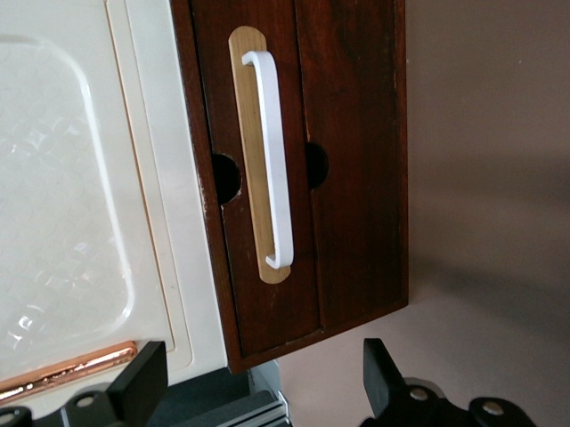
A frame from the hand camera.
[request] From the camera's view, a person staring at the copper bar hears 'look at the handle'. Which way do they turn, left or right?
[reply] right
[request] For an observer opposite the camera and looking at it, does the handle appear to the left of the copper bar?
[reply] yes
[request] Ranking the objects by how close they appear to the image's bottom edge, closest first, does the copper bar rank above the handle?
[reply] yes
